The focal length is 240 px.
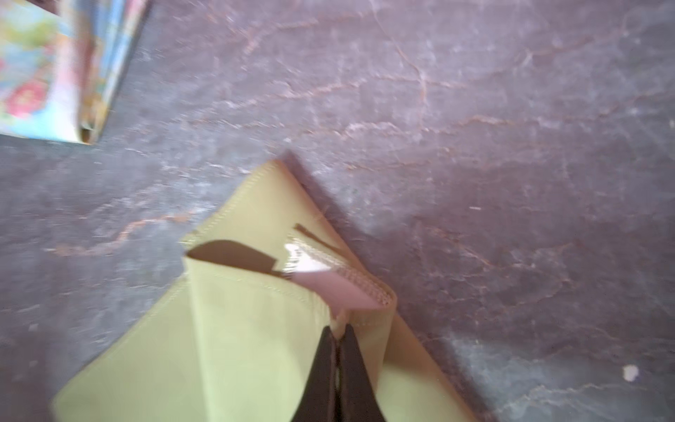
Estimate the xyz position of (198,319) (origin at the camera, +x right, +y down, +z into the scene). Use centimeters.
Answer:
(-9.6, 7.6, 16.9)

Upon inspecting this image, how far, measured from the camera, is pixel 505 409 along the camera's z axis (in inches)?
4.81

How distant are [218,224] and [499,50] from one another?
0.775ft

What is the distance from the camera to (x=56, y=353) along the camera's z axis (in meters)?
0.20

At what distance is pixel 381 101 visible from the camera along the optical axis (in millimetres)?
182

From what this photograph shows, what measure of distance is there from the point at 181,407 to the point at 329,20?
1.008ft

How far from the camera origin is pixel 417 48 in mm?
185

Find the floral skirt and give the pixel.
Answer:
(32, 73)

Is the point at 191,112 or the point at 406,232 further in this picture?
the point at 191,112

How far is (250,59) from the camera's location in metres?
0.23

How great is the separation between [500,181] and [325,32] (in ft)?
0.60

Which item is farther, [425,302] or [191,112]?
[191,112]

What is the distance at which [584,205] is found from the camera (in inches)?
5.31

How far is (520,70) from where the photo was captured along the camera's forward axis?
0.530ft

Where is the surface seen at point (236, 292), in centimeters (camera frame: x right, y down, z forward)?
(-6.7, 5.6, 16.4)

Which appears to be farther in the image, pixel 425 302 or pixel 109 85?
pixel 109 85

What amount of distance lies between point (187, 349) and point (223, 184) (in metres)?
0.12

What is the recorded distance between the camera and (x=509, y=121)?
0.510ft
